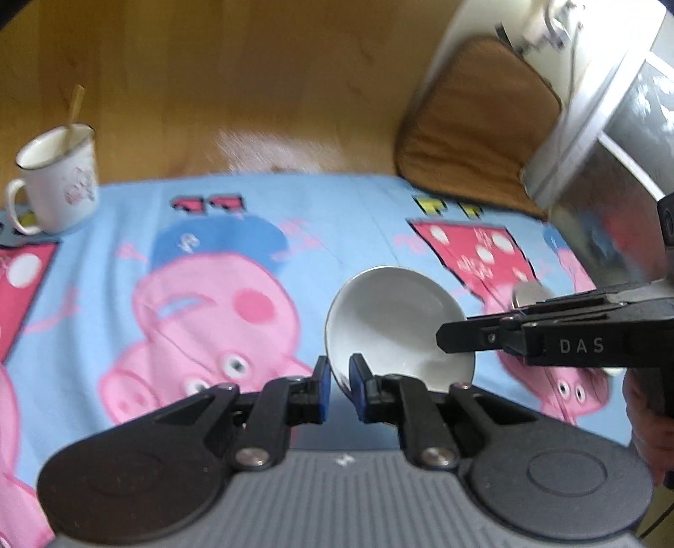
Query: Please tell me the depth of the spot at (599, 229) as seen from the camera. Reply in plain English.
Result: Depth: 55.5 centimeters.
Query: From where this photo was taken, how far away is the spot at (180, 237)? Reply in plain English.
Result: The camera is 26.0 centimeters from the spot at (180, 237).
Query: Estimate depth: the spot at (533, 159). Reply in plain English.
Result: About 61.6 centimeters from the camera.
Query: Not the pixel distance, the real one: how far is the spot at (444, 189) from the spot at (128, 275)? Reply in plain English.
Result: I get 43.7 centimeters.
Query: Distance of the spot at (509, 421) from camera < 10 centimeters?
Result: Yep
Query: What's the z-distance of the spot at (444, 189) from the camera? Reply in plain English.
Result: Approximately 45.6 centimeters.
